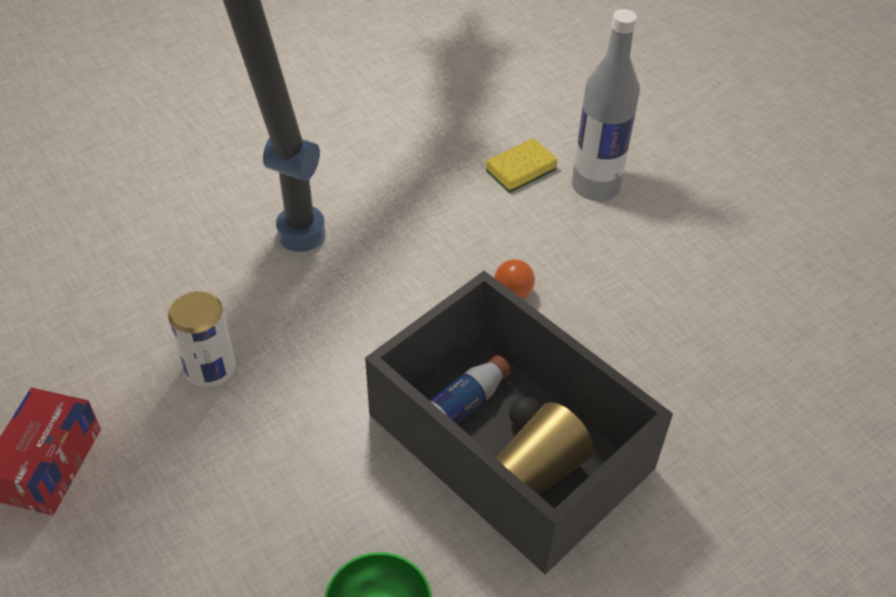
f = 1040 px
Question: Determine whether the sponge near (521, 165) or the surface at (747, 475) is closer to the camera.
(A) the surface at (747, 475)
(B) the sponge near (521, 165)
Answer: A

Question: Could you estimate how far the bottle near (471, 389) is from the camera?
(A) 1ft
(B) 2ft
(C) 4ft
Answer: C

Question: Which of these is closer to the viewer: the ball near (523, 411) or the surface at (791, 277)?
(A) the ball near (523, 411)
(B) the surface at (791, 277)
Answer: A

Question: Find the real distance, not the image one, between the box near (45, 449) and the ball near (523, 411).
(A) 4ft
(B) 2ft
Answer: B

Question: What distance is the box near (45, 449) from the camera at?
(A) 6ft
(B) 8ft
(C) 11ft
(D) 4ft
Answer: D

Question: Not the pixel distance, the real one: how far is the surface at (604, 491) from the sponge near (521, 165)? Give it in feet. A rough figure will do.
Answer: 2ft

